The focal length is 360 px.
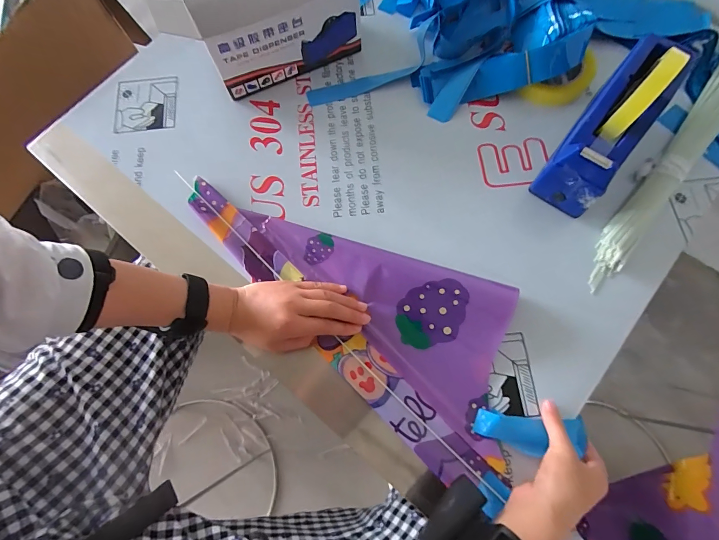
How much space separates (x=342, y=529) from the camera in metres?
0.433

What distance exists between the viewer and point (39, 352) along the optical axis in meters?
0.411

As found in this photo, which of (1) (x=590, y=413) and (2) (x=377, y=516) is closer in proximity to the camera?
(2) (x=377, y=516)

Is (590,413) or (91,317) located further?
(590,413)

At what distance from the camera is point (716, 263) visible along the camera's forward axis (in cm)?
89.5

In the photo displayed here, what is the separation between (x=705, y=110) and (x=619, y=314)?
30.8 cm

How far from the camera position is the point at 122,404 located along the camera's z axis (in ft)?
1.326

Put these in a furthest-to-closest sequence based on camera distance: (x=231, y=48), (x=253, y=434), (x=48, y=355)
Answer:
(x=253, y=434) → (x=231, y=48) → (x=48, y=355)

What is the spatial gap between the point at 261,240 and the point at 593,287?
415mm

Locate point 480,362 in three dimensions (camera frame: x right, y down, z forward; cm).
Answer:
(13.9, 10.6, 41.4)

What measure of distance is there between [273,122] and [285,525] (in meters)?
0.530

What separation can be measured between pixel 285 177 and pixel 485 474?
0.432m

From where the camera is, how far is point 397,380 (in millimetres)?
412

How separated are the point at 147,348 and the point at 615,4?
0.864 metres

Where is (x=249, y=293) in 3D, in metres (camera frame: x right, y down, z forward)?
(-0.128, 0.027, 0.420)

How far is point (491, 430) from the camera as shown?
1.274 ft

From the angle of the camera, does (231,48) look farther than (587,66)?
No

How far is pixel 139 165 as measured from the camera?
0.514m

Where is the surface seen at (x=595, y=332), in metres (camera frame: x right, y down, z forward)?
(0.276, 0.073, 0.423)

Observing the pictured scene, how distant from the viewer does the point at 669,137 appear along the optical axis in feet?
1.642

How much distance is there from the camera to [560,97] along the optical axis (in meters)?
0.508

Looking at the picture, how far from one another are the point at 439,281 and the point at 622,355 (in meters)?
0.762

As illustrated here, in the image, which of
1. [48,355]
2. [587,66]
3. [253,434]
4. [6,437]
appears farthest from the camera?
[253,434]
